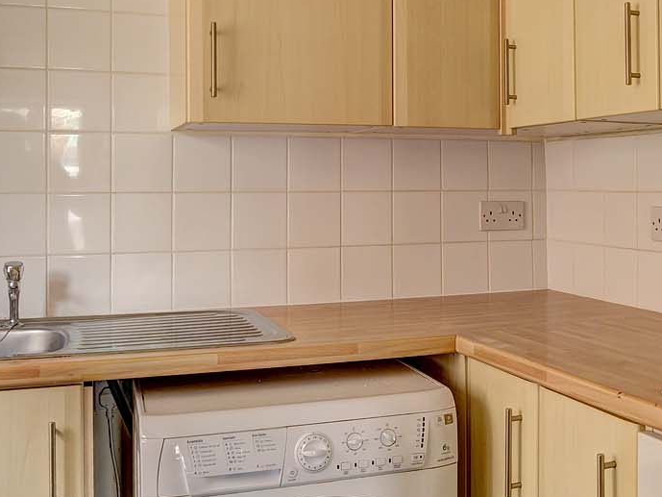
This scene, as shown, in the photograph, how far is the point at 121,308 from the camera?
2380mm

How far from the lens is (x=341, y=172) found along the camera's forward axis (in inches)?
100

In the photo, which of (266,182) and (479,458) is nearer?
(479,458)

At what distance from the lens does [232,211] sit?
8.08 ft

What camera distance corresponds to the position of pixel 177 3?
233cm

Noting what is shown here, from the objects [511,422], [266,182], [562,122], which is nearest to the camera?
[511,422]

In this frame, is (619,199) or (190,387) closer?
(190,387)

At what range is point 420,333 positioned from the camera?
196 centimetres

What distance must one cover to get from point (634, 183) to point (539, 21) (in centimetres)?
47

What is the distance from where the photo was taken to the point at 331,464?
1.69 m

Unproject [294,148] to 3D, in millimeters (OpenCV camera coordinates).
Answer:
(-89, -259, 2504)

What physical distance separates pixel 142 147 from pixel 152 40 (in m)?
0.27

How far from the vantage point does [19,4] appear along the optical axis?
2331 mm

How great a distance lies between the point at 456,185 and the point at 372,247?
12.2 inches

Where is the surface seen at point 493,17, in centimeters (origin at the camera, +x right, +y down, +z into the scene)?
(41, -57, 231)

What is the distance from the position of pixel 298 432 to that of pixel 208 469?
0.17 m

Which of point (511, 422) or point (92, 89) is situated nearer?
point (511, 422)

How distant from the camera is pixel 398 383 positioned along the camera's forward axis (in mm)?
1844

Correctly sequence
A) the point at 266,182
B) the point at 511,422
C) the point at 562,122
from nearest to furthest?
1. the point at 511,422
2. the point at 562,122
3. the point at 266,182

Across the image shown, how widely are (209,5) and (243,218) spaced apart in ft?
1.90

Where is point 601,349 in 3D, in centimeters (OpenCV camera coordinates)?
(53, 20, 173)

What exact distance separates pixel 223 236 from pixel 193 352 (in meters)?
0.68

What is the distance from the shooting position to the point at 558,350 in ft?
5.68
